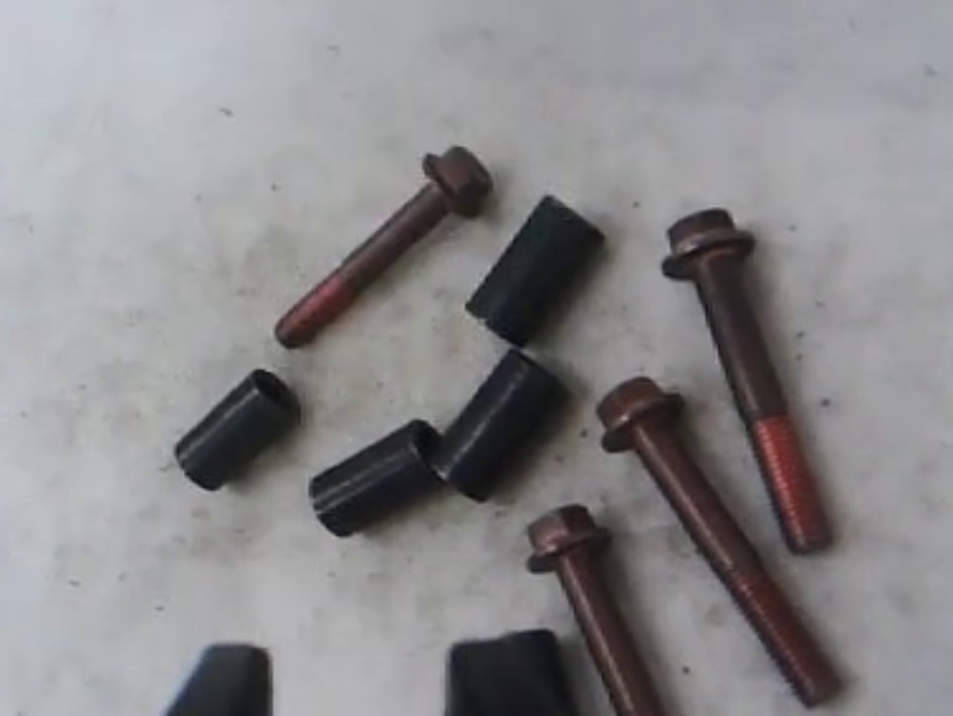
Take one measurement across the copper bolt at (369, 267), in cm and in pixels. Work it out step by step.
Real size ≈ 7.4 cm
Edge pixels: (288, 349), (477, 159)
Size in the image = √((477 - 288)² + (349 - 159)²) = 268 px
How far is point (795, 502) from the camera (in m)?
0.250
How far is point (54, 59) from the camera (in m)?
0.438
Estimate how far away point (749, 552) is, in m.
0.253
